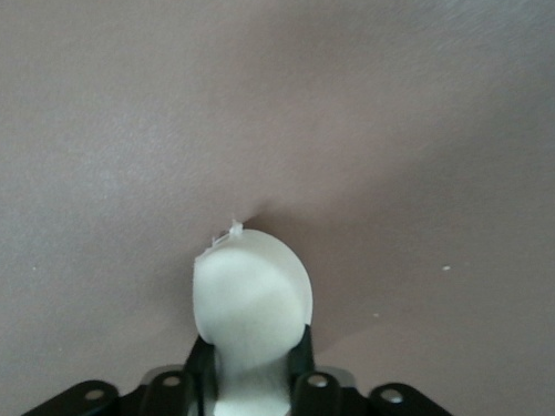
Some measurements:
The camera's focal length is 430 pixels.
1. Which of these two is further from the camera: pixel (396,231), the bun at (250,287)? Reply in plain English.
Farther: pixel (396,231)
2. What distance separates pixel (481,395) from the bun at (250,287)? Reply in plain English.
About 0.12 m apart.
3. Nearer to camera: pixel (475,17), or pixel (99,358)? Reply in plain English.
It's pixel (475,17).
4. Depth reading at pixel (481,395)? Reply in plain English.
Close to 0.18 m.
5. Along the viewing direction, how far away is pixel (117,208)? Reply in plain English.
0.17 m, roughly.
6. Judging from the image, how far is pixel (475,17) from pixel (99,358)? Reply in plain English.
About 0.20 m, straight-line.
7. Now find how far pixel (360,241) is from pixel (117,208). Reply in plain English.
The distance is about 0.09 m.
